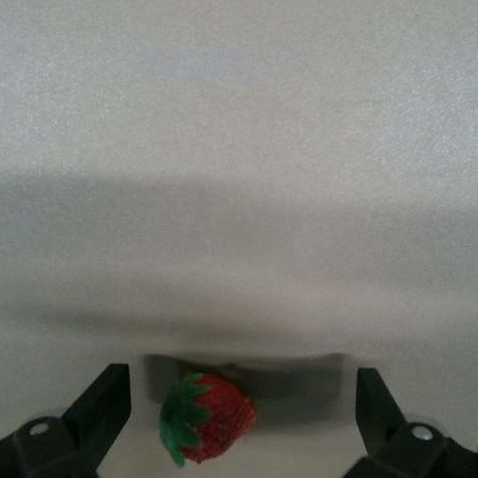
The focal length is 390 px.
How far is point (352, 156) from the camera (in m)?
0.14
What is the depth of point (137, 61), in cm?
13.3
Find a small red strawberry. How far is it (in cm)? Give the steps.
Position in the image: (206, 412)
Endpoints: (166, 447), (234, 386)
Apparent size = sqrt((234 - 166)^2 + (447 - 386)^2) = 91 px
True size: about 3.2 cm
Distance from the camera = focal length * true size / apparent size = 390 * 3.2 / 91 = 13.7 cm
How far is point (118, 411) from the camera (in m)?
0.14
